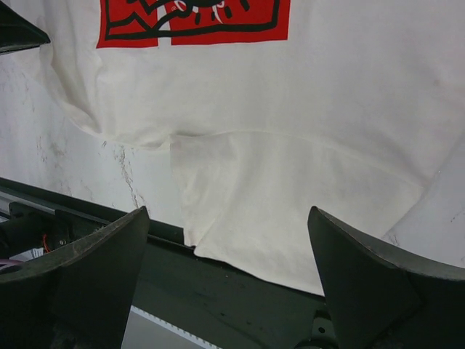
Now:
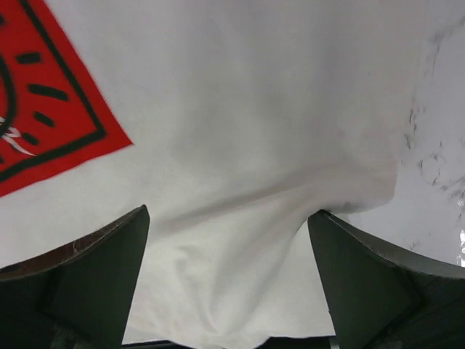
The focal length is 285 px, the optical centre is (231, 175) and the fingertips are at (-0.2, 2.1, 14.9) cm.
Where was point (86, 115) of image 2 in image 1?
[270, 8]
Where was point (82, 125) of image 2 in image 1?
[264, 14]
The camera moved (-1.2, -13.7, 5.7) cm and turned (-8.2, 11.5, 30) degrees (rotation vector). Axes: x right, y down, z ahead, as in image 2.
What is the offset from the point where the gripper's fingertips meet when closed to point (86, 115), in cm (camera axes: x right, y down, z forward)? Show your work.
In image 1: (270, 8)
Lens distortion: small
With the camera's turn undone = (270, 8) rotated by (8.2, -11.5, -30) degrees = (104, -37)
Disparity in y = -37 − 115 = -152 px
Pixels from centre = -37 − 175 = -212 px
Depth = (focal length × move down − pixels from centre × move ahead) ÷ disparity = (285 × (-13.7) − (-212) × 5.7) ÷ (-152) = (-3904.5 − (-1208.4)) ÷ (-152) = -2696.1 ÷ (-152) = 17.7 cm
Right of the camera = (x − centre x) × depth ÷ focal length = (86 − 231) × 17.7 ÷ 285 = -9.0 cm
Down from the camera = (y − centre y) × depth ÷ focal length = (115 − 175) × 17.7 ÷ 285 = -3.7 cm
Offset = (right, down, depth) − fingertips = (-9.0, -3.7, 17.7) − (-0.2, 2.1, 14.9) = (-8.8, -5.8, 2.8) cm
Between the fingers? no
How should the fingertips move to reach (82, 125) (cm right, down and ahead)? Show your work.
In image 1: (264, 14)
Lens distortion: small
With the camera's turn undone = (264, 14) rotated by (8.2, -11.5, -30) degrees = (102, -27)
Disparity in y = -27 − 125 = -152 px
Pixels from centre = -27 − 175 = -202 px
Depth = (focal length × move down − pixels from centre × move ahead) ÷ disparity = (285 × (-13.7) − (-202) × 5.7) ÷ (-152) = (-3904.5 − (-1151.4)) ÷ (-152) = -2753.1 ÷ (-152) = 18.1 cm
Right of the camera = (x − centre x) × depth ÷ focal length = (82 − 231) × 18.1 ÷ 285 = -9.5 cm
Down from the camera = (y − centre y) × depth ÷ focal length = (125 − 175) × 18.1 ÷ 285 = -3.2 cm
Offset = (right, down, depth) − fingertips = (-9.5, -3.2, 18.1) − (-0.2, 2.1, 14.9) = (-9.3, -5.3, 3.2) cm
Between the fingers? no
